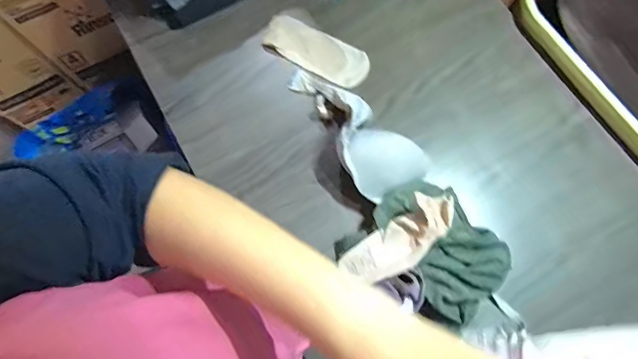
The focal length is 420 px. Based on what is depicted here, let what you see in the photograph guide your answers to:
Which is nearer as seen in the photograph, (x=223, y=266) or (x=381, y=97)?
(x=223, y=266)

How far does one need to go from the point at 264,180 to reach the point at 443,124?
301mm

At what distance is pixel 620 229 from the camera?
0.622m

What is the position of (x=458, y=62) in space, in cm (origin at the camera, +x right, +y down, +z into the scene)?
(23.6, -19.7, 70.9)

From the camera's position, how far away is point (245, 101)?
27.10 inches

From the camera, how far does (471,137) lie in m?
0.669

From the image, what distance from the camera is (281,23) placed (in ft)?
2.397

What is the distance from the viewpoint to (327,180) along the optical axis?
2.138 ft

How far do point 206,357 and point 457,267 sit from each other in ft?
1.201

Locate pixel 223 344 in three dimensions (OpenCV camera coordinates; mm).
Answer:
(-64, 112, 286)

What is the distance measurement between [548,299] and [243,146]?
500 millimetres

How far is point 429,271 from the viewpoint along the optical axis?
54.1 centimetres

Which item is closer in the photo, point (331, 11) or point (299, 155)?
point (299, 155)

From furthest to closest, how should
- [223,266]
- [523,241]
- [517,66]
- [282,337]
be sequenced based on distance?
[517,66]
[523,241]
[282,337]
[223,266]

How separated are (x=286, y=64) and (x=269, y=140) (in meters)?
0.138

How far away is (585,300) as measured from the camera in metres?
0.586

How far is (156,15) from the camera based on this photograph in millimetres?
712

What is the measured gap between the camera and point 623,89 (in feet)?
2.185

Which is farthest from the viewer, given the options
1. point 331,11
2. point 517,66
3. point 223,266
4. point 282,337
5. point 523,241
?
point 331,11

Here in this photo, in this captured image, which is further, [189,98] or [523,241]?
[189,98]

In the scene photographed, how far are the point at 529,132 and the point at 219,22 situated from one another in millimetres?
547

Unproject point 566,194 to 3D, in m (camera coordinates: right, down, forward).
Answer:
(0.378, 0.023, 0.644)

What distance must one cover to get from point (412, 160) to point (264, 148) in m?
0.231
